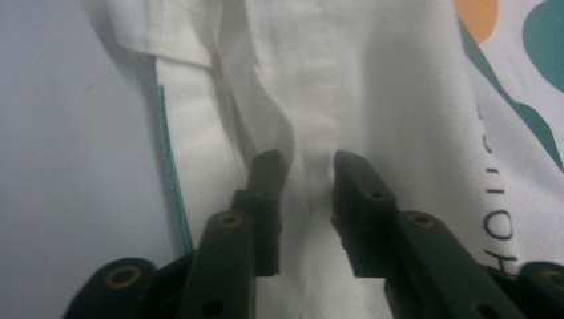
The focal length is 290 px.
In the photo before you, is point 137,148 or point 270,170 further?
point 137,148

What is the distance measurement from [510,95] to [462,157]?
0.425 ft

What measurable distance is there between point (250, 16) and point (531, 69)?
186mm

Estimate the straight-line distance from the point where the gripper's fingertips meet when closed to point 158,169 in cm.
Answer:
5.8

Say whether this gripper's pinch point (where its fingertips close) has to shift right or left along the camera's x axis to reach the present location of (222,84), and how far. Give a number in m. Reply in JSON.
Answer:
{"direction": "left", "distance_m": 0.030}

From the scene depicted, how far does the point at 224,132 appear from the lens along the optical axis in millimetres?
100

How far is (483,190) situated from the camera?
3.17 inches

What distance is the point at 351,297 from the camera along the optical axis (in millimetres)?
98

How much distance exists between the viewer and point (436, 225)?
65 mm

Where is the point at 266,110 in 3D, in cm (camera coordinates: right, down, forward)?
(-0.5, -1.6, 9.5)

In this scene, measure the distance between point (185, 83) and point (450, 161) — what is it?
3.46 inches

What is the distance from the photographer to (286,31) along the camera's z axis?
0.095 metres

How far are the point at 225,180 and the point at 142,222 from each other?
0.039 meters

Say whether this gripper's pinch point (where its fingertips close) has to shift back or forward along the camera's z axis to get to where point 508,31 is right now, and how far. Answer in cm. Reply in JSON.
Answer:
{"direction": "forward", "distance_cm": 7.1}

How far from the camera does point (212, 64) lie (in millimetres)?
102

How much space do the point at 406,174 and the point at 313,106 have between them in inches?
1.51

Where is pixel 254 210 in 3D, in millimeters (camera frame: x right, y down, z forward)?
(-6, 12, 70)

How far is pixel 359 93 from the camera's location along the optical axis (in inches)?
3.94

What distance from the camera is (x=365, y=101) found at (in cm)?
10.0

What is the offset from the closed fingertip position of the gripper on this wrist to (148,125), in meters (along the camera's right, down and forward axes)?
(-0.064, -0.020, 0.006)

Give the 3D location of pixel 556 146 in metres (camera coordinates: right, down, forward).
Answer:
(0.162, -0.007, 0.169)

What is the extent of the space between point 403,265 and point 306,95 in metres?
0.061

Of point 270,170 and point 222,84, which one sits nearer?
point 270,170

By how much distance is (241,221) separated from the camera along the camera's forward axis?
0.213 ft
